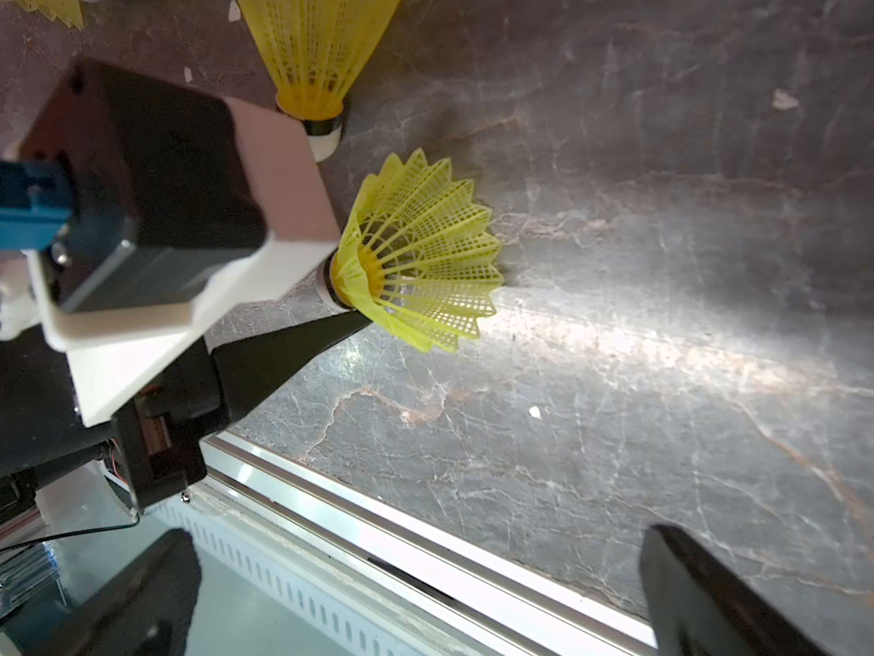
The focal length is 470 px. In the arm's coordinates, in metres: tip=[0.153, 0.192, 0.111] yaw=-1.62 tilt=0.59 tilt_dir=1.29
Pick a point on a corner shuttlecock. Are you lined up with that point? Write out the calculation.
Corner shuttlecock: pixel (414, 273)
Going straight down, the gripper lands at: (571, 356)
Offset right in the picture ≈ -0.053 m
Offset up in the picture ≈ 0.028 m
Picture right, in the arm's axes = (cos(yaw), sin(yaw)) = (cos(-1.62), sin(-1.62)) = (-0.049, -0.999)
Picture up, in the arm's axes = (-sin(yaw), cos(yaw)) = (0.999, -0.049)
Move = offset right × picture right + offset up × picture up = -0.053 × (-0.049, -0.999) + 0.028 × (0.999, -0.049) = (0.031, 0.052) m
New position = tip + move = (0.153, 0.192) + (0.031, 0.052) = (0.184, 0.244) m
Length of the move = √(0.031² + 0.052²) = 0.061 m
Lined up (within 0.02 m)? 0.061 ≥ 0.02, so no
